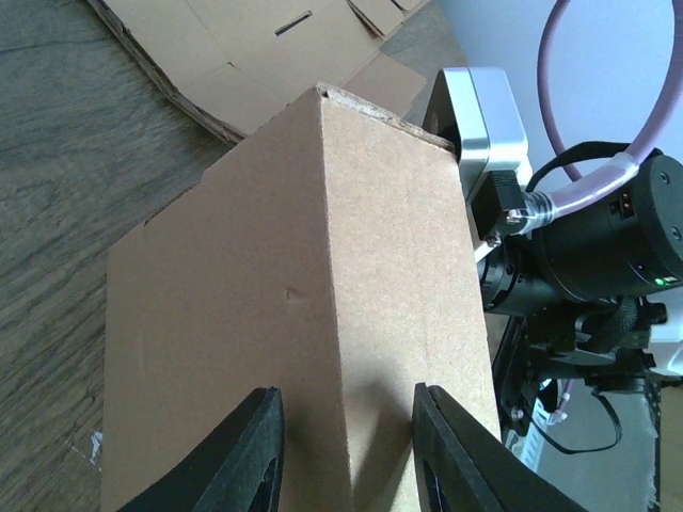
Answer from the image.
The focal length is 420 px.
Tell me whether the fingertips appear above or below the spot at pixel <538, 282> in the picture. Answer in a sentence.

In the picture, the fingertips are below the spot at pixel <538, 282>.

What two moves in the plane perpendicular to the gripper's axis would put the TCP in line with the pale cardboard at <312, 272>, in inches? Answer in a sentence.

The in-plane displacement from the gripper axis to the pale cardboard at <312, 272> amounts to 0.3 in left and 1.2 in up.

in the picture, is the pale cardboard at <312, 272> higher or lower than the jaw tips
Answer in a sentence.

The pale cardboard at <312, 272> is higher in the picture.

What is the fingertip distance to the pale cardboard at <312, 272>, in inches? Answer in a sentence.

The distance from the fingertips to the pale cardboard at <312, 272> is 1.3 in.

